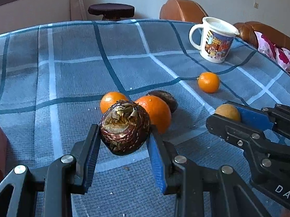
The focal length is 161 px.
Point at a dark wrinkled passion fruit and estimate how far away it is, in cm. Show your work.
Position in the image: (125, 129)
Opposite edges: (107, 147), (142, 107)
Span in the image = sqrt((142 - 107)**2 + (147 - 107)**2) = 53 px
Real span ~ 3.7 cm
Depth = focal length * real span / span in the image = 161 * 3.7 / 53 = 11.2 cm
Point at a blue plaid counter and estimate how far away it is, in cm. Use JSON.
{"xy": [68, 69], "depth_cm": 27.3}
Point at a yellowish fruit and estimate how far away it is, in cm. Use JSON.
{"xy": [228, 112], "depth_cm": 11.6}
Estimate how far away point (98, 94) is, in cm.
23.5
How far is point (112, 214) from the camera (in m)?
0.10
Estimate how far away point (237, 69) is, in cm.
32.6
